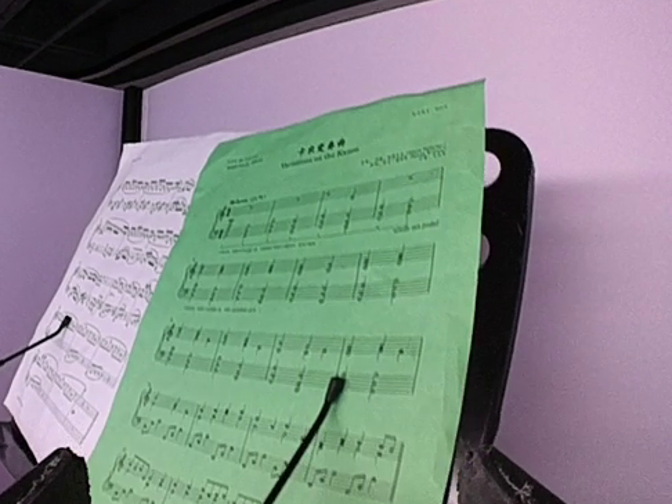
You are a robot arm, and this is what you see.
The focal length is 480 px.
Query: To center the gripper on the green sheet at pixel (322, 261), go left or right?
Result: Right
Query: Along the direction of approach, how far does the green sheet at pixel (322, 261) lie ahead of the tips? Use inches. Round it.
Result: 6 inches
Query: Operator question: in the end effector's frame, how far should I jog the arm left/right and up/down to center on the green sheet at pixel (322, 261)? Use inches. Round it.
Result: 1 inch right, then 1 inch down
